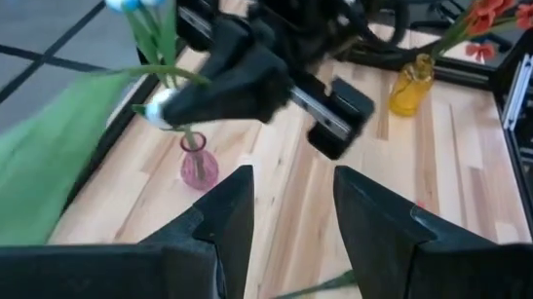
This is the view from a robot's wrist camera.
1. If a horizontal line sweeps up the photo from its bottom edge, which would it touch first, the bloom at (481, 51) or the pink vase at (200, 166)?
The pink vase
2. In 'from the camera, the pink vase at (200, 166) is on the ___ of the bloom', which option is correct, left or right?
Left
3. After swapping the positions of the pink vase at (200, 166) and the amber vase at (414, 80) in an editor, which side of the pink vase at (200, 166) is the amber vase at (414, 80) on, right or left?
Left
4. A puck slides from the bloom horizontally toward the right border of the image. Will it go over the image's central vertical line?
No
